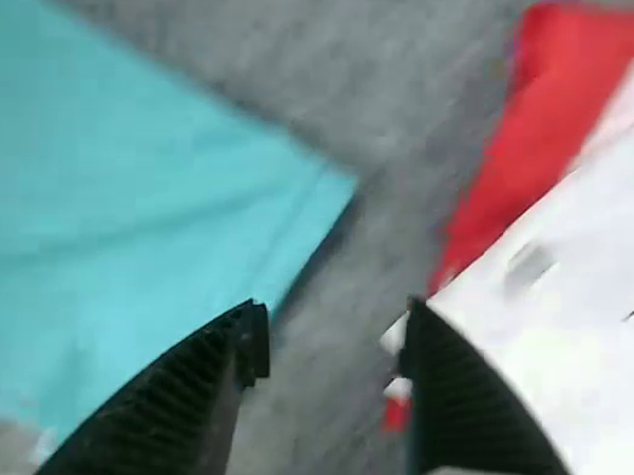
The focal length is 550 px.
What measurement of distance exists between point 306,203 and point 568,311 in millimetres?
95

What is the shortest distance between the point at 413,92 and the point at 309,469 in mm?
168

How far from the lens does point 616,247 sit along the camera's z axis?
0.592 ft

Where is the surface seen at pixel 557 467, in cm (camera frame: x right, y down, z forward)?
(3.6, 3.4, 8.3)

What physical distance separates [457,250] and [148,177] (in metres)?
0.110

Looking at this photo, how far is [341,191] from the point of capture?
7.62 inches

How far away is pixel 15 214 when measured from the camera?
0.619ft

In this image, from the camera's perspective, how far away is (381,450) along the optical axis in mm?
247

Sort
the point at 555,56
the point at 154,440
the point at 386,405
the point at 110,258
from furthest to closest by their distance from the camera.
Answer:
the point at 386,405
the point at 110,258
the point at 555,56
the point at 154,440

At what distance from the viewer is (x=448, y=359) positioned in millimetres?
109

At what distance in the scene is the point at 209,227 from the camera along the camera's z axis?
196 mm

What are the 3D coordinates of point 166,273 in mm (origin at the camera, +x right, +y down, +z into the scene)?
(-55, 13, 198)

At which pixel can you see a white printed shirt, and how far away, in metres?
(600, 314), 0.193 metres

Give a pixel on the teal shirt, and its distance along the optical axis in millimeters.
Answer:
(81, 204), 189 millimeters

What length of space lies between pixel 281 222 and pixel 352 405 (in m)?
0.092

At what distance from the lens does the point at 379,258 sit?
0.213 meters

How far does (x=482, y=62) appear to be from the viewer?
0.630ft

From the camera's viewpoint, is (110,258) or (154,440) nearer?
(154,440)

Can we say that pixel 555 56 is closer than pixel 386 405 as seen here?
Yes
